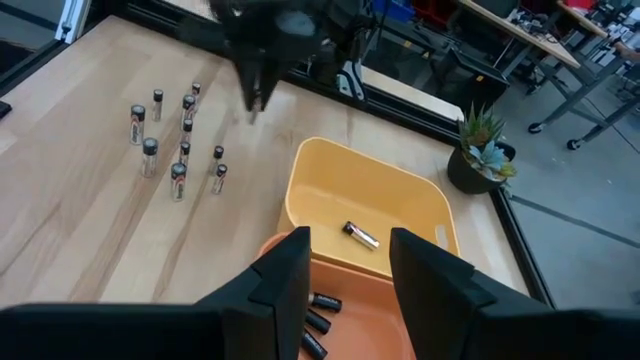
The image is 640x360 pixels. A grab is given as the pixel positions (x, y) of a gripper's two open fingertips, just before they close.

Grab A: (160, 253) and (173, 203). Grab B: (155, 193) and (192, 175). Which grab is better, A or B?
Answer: B

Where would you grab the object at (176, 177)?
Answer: [[163, 186], [191, 186]]

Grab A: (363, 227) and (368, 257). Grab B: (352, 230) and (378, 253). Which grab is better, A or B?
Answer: A

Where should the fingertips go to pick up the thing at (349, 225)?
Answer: [[335, 223], [383, 252]]

